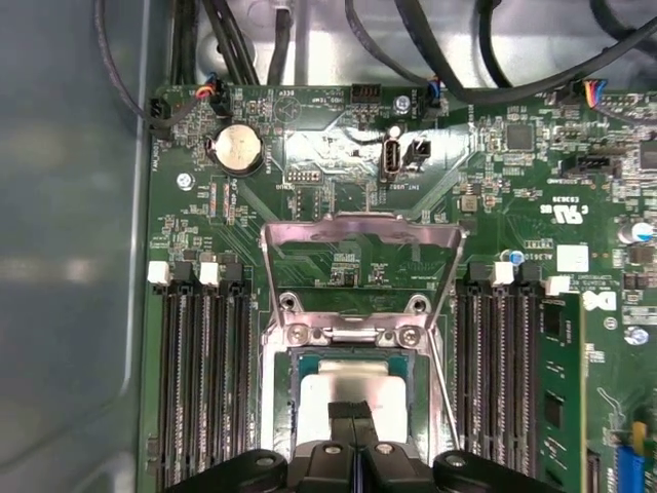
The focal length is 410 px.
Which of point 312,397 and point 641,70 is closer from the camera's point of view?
point 312,397

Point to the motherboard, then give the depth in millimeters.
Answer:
[493,175], 177 millimeters

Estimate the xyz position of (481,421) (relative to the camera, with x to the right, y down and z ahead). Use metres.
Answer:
(0.065, 0.071, 0.168)

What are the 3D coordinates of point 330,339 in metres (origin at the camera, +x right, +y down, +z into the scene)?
(0.001, 0.037, 0.170)

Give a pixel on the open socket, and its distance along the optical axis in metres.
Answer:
(349, 333), 0.168 metres

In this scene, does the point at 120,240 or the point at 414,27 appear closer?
the point at 414,27

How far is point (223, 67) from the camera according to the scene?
0.196 m

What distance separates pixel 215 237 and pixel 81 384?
2.90 inches

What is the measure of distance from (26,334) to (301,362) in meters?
0.095

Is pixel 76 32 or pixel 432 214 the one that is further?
pixel 432 214

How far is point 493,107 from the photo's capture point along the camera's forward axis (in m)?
0.179

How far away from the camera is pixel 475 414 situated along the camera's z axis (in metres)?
0.169

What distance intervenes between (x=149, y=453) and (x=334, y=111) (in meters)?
0.167

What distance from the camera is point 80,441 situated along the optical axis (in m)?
0.136

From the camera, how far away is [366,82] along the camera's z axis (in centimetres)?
19.4

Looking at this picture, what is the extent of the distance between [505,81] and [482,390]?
0.136m

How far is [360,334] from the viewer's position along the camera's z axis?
6.63 inches

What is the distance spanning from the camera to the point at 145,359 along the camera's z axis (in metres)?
0.172

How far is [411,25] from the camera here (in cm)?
12.8
